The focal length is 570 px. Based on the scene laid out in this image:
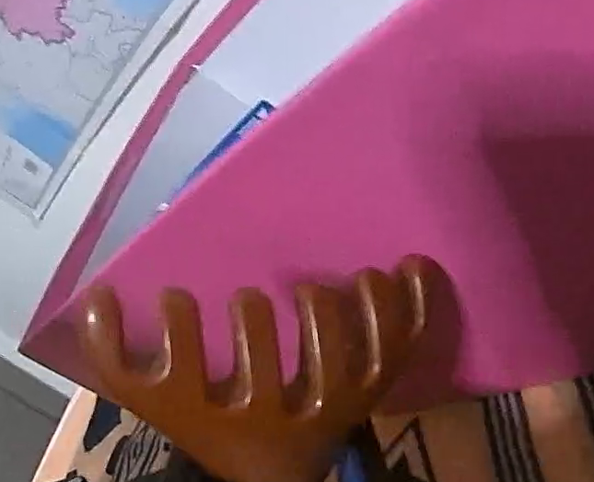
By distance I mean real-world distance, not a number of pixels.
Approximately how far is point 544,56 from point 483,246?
43 millimetres

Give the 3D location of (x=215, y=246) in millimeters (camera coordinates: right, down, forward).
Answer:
(-18, 1, 124)

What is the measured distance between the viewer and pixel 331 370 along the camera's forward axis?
0.098 metres

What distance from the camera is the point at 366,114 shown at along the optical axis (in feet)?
0.278

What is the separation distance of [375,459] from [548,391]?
0.068 meters

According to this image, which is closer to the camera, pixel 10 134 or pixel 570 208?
pixel 570 208

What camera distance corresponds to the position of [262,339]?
0.093 metres

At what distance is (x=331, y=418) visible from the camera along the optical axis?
9.8cm

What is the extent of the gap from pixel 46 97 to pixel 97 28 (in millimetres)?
135

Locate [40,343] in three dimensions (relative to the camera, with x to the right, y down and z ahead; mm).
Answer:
(-109, 43, 222)

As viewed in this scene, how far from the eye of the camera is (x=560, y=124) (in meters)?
0.076

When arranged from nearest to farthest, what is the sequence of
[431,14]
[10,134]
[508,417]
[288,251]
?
1. [431,14]
2. [288,251]
3. [508,417]
4. [10,134]

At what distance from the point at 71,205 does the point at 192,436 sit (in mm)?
680

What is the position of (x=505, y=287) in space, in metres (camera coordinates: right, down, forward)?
(0.042, 0.009, 0.110)

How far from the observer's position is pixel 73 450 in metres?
0.432

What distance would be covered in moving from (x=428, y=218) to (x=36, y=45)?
51.1 cm

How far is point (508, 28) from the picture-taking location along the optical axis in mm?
67

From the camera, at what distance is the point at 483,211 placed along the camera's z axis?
9.5 centimetres

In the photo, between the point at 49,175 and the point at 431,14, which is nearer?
the point at 431,14

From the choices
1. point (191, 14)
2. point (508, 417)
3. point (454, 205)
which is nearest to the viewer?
point (454, 205)

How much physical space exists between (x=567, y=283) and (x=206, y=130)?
0.308 m

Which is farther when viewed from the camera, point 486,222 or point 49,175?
point 49,175

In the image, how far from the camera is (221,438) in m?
0.091
